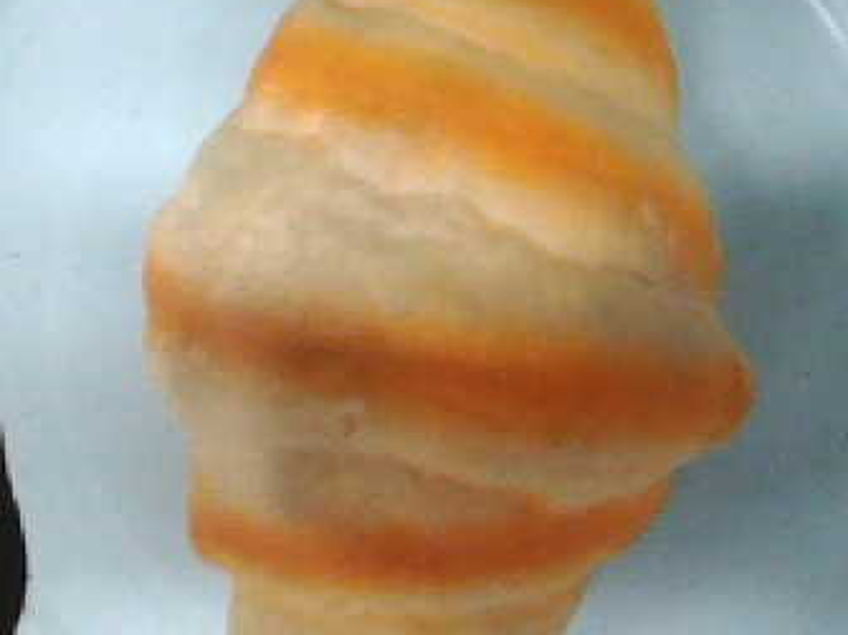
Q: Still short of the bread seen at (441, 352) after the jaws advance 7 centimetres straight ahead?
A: No
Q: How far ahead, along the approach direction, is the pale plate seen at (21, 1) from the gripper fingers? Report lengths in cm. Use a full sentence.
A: Along the tool axis, the pale plate seen at (21, 1) sits beyond the tool tip by 8.6 centimetres.
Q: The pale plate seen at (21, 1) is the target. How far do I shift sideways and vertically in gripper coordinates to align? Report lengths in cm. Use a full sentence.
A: To line the gripper up with the pale plate seen at (21, 1) in its own frame, it should move 6.5 centimetres to the left and 2.8 centimetres up.
